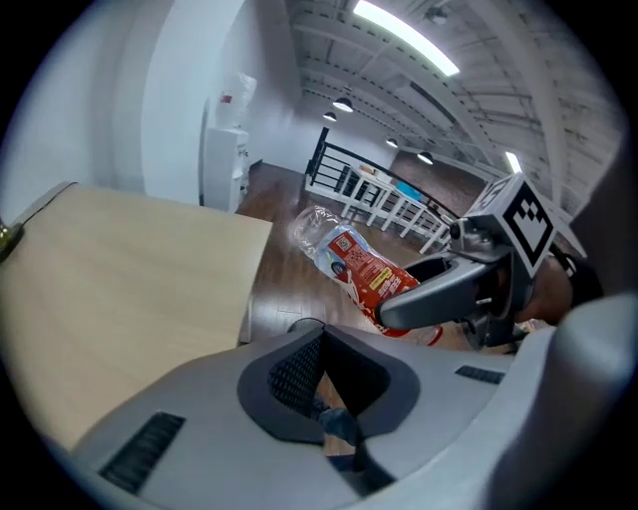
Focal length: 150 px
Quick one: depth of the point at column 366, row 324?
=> 109.0 centimetres
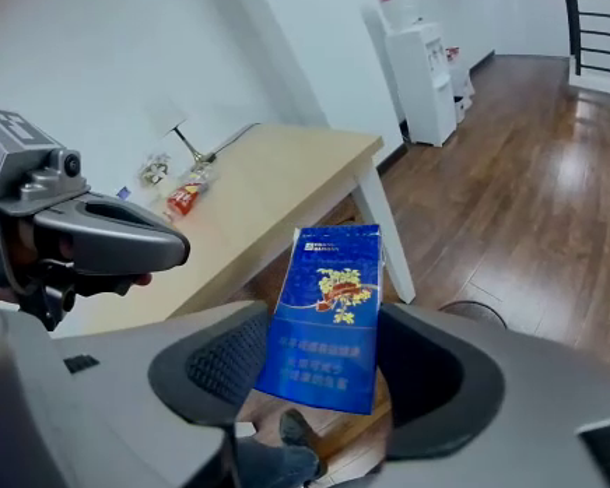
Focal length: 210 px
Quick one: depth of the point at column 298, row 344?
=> 11.7 centimetres
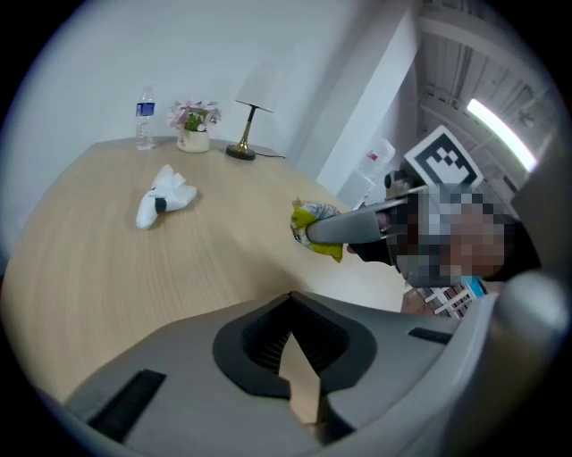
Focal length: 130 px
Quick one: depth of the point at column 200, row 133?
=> 35.1 centimetres
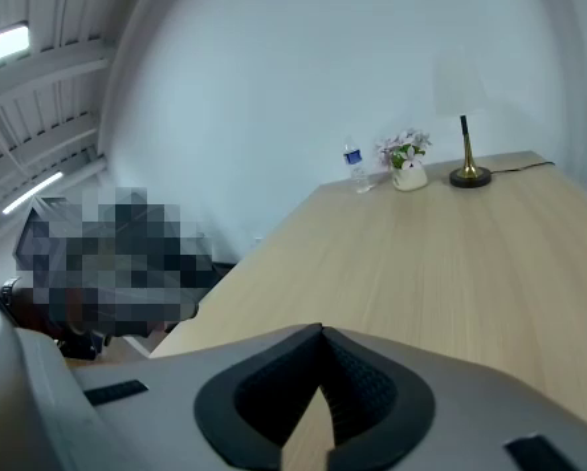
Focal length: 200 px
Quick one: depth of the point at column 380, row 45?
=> 52.6 centimetres
